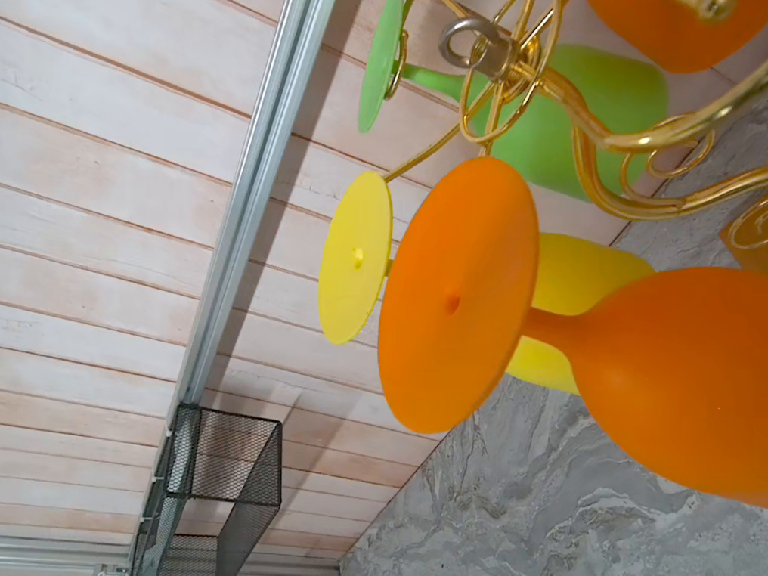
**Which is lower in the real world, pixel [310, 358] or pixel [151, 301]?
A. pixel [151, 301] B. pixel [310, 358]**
B

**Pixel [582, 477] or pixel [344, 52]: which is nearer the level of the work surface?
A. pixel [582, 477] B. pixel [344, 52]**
A

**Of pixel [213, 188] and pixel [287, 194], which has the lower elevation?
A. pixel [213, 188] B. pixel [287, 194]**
B

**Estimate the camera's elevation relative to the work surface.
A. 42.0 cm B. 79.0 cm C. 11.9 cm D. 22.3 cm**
A

